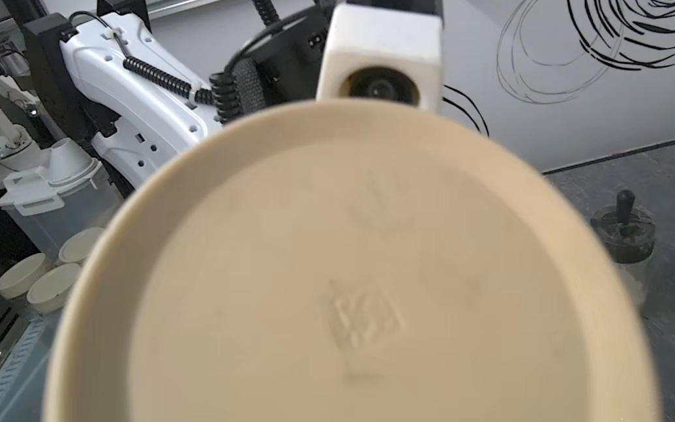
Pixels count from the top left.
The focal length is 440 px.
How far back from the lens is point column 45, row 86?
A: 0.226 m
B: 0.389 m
B: 0.389 m
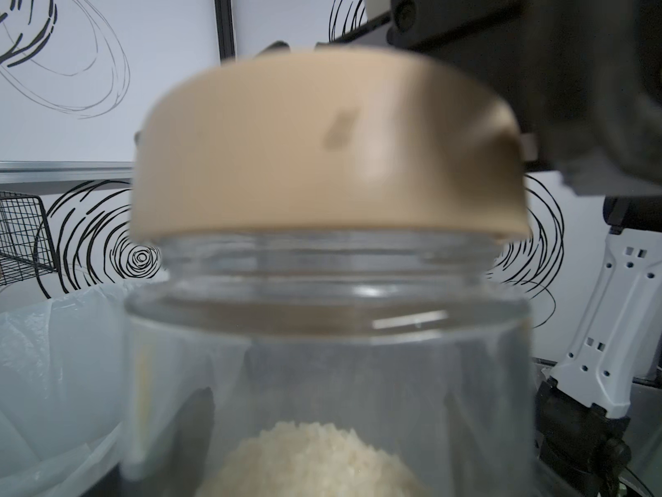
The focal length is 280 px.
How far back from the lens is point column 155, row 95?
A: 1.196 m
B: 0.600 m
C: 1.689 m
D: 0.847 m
B: 0.600 m
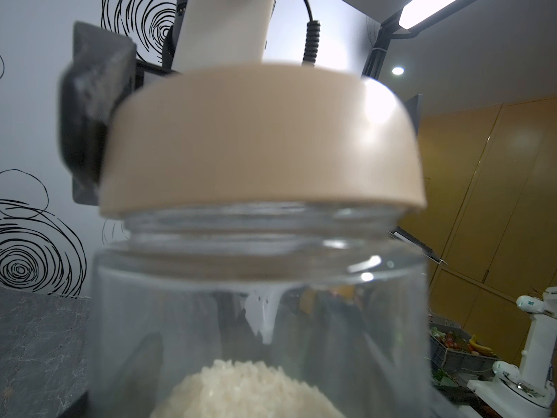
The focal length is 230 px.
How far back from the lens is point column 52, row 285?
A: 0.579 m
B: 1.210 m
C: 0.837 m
A: 0.579 m
